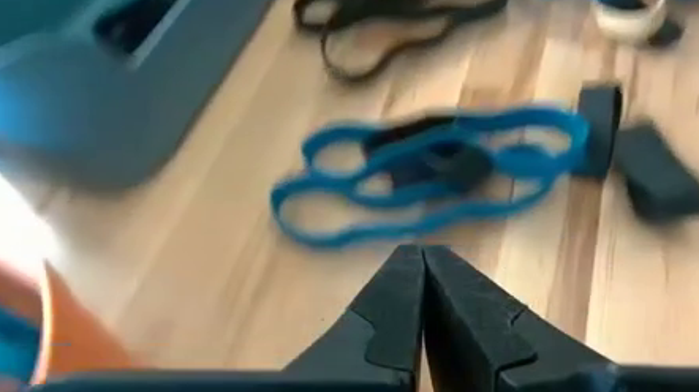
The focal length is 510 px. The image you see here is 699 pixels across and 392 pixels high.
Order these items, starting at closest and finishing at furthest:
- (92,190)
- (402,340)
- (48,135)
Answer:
(402,340) < (48,135) < (92,190)

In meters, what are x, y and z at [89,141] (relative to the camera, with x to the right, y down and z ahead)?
(-0.133, -0.028, 0.269)

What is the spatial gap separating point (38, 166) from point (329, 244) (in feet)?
0.541

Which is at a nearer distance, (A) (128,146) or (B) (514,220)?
(B) (514,220)

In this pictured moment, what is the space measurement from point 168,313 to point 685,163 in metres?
0.264

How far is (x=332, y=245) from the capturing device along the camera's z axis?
265 mm

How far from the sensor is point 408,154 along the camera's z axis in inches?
10.29

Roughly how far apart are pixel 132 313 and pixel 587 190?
0.244 m

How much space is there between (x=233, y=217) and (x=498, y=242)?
14.5 cm

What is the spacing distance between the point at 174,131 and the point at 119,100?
0.054 m

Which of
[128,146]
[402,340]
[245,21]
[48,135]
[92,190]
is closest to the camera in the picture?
[402,340]

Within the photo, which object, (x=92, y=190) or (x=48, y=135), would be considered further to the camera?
(x=92, y=190)

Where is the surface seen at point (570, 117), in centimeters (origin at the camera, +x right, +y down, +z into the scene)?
(11.5, -4.1, 26.0)

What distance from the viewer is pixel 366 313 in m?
0.073

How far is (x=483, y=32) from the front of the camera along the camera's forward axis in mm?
337

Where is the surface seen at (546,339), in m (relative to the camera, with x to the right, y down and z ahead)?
(0.025, 0.018, 0.065)

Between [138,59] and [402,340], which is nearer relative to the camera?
[402,340]

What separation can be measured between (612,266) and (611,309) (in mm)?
21

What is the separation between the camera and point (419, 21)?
1.153 ft

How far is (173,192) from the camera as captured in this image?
1.017ft

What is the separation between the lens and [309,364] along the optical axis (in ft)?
0.193

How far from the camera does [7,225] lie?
0.319m

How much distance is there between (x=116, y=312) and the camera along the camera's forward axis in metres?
0.273
